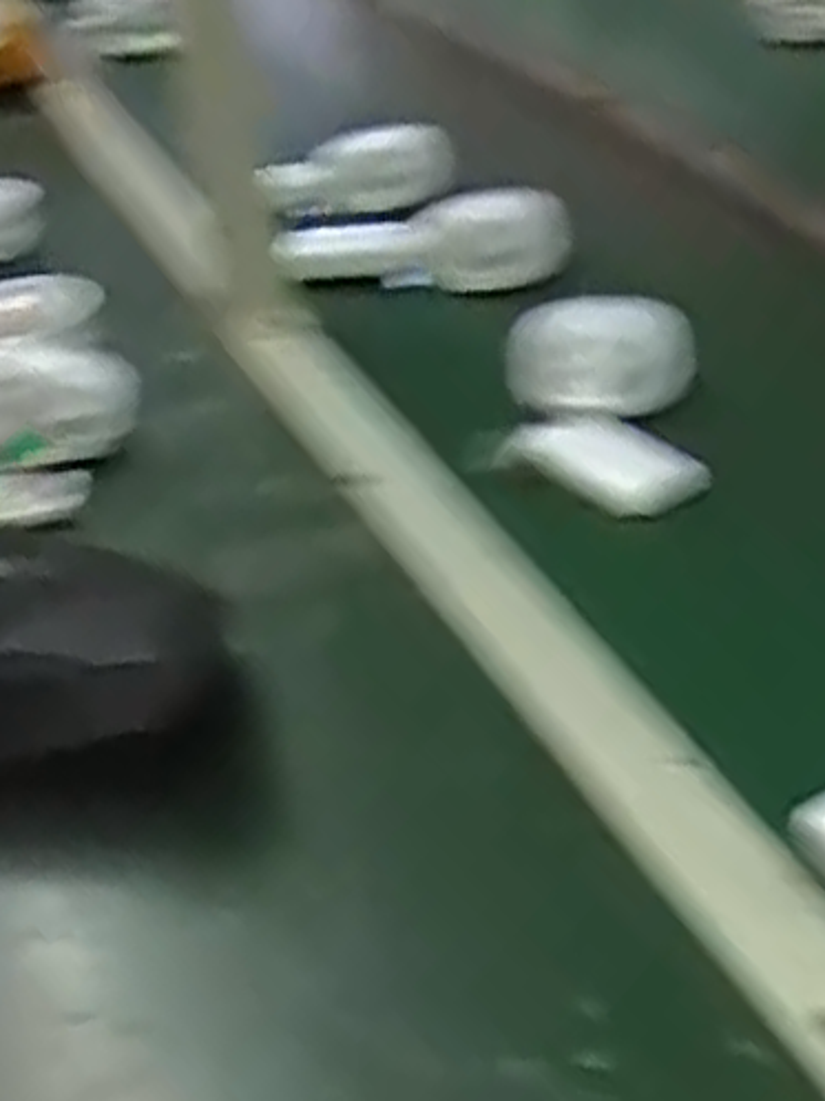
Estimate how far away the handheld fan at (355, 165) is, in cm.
113.7
